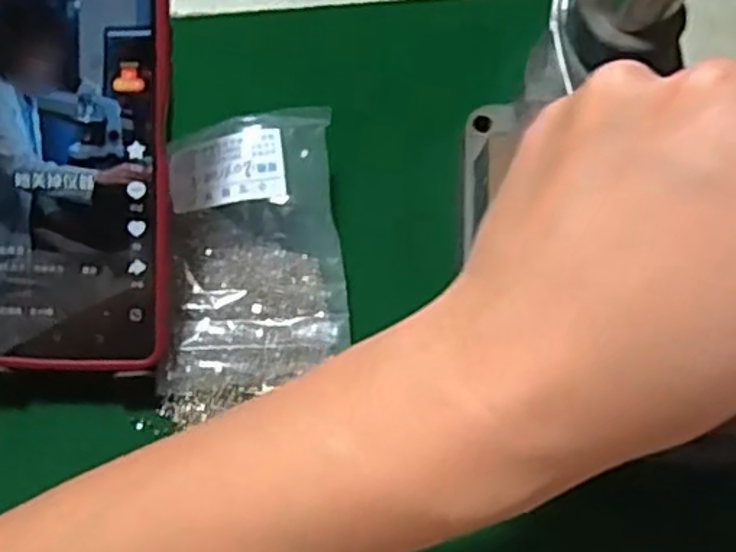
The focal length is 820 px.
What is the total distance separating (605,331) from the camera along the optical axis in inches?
7.06

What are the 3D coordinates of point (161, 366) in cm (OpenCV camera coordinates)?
(-7.9, 3.4, 30.1)

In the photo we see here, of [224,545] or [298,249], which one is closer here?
[224,545]

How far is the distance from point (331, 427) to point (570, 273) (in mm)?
64

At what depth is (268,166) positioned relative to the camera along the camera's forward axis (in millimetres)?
317

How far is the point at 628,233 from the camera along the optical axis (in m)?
0.181

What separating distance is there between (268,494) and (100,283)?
12.9 cm

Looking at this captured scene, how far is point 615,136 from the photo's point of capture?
0.187 metres

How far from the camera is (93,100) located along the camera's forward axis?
0.264m

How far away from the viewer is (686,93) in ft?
0.591

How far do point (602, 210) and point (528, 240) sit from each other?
18 millimetres

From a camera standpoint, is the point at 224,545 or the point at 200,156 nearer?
the point at 224,545

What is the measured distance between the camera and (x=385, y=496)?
0.184 m

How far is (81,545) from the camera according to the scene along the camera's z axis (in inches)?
7.49

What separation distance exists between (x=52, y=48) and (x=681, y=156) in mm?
192

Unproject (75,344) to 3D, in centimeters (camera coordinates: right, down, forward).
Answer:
(-10.8, 2.5, 28.6)

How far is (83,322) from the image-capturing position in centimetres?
28.5

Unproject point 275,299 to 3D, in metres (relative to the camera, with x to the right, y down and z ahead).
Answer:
(-0.038, 0.010, 0.319)

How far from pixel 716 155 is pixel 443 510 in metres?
0.093

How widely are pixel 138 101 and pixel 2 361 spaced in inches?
4.27
